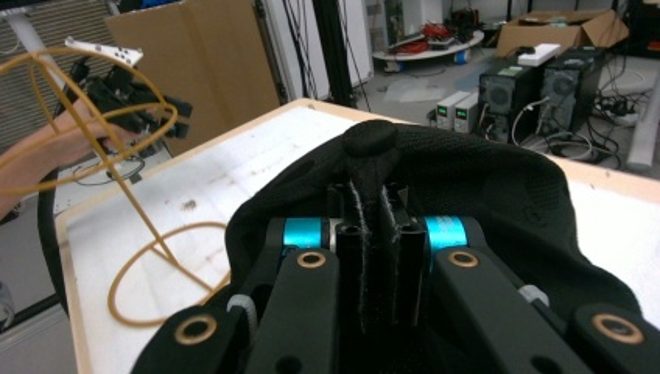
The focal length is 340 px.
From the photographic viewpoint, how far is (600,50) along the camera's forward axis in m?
1.510

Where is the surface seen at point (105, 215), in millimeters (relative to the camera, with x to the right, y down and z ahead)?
(-373, 47, 559)

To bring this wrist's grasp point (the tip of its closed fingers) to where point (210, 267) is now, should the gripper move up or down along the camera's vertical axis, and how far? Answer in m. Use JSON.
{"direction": "down", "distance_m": 0.086}

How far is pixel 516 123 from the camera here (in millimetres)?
1537

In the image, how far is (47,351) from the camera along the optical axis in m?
1.243

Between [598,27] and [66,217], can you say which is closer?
[66,217]

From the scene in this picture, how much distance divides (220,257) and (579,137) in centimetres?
170.8

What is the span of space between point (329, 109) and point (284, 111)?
0.146 metres

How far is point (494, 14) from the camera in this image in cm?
304.1

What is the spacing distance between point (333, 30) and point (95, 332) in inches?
59.57

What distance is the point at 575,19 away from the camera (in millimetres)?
2205

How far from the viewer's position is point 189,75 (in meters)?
1.944

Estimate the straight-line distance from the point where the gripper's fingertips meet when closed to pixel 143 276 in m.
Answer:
0.392

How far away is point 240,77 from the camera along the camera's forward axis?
2148mm

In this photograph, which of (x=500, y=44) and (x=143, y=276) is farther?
(x=500, y=44)

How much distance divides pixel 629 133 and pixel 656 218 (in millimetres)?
1530

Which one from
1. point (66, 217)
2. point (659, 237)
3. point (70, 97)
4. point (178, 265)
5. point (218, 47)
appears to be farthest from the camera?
point (218, 47)

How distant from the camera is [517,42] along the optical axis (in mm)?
2353

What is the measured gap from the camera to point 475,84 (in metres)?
2.348

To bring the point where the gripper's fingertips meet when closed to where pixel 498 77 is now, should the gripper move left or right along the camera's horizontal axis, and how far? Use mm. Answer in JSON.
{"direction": "right", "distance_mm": 744}

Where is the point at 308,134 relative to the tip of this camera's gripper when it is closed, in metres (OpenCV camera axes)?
(-0.047, -0.110, 0.536)

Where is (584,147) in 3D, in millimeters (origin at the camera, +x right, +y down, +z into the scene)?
(1109, -176, 1452)

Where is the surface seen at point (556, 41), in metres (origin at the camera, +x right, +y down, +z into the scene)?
(1.463, -0.941, 2.151)

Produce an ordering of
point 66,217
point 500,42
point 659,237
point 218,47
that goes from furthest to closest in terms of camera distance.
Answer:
point 500,42
point 218,47
point 66,217
point 659,237

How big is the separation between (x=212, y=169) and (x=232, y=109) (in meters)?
1.691

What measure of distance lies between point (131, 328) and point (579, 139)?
1.805 metres

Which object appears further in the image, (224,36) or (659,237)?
(224,36)
